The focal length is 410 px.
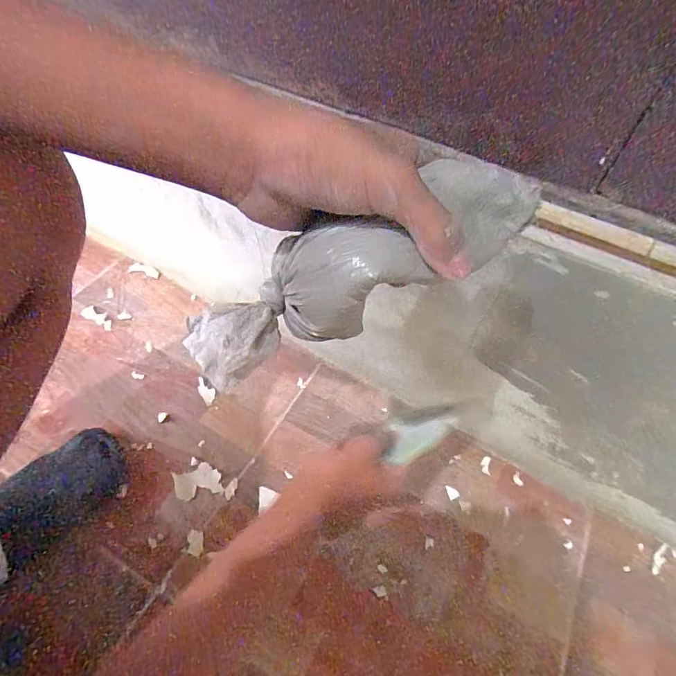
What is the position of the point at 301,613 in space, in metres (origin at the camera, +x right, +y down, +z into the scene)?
(-0.038, 0.289, 0.434)

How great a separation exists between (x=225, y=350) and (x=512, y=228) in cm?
16.5

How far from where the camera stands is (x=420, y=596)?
449 millimetres

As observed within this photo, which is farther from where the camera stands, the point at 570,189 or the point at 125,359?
the point at 125,359

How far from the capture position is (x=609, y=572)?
478 millimetres

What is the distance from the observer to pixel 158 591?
431mm

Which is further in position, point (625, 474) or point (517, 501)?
point (517, 501)

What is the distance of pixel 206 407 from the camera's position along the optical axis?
56.2 cm

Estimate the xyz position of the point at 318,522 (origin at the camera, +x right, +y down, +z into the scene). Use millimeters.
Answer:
(-23, 219, 489)

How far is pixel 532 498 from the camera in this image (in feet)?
1.710

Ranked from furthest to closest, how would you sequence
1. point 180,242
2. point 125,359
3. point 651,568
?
point 180,242 > point 125,359 > point 651,568

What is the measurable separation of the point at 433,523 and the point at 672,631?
27.0cm

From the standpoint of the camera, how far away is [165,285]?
0.671 meters

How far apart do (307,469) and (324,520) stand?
0.065 m

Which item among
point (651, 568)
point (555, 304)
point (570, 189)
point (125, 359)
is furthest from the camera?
point (125, 359)

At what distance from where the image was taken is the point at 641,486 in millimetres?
447

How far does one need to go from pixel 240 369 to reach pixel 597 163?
267 millimetres

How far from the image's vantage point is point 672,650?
43.8cm

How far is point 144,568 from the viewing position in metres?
0.442

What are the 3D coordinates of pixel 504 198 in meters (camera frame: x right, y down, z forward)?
(0.083, -0.070, 0.207)

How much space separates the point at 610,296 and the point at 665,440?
0.190m

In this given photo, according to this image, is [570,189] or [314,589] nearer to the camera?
[570,189]

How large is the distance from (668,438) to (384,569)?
0.315 meters
